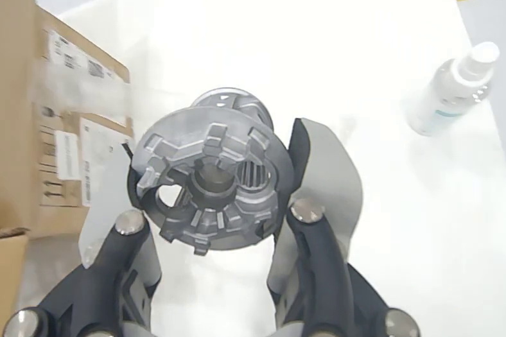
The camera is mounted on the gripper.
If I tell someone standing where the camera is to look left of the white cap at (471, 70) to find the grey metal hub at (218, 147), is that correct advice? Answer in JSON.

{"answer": "yes"}

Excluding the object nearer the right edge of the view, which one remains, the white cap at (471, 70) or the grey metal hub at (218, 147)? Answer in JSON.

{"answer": "the grey metal hub"}

